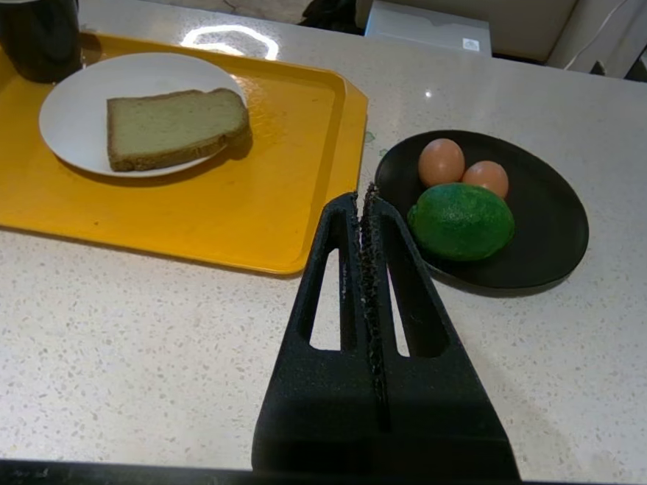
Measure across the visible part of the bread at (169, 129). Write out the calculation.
Real span ~ 13.1 cm
Opposite edges: (107, 136), (247, 122)
Span in pixels = sqrt((247 - 107)**2 + (136 - 122)**2) = 141 px
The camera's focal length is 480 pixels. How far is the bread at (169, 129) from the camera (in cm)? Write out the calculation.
Depth = focal length * real span / span in pixels = 480 * 13.1 / 141 = 44.6 cm
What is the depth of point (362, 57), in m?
0.62
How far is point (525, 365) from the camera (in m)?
0.37
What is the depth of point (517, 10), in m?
1.97
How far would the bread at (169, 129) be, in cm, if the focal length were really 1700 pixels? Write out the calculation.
Depth = focal length * real span / span in pixels = 1700 * 13.1 / 141 = 157.9 cm
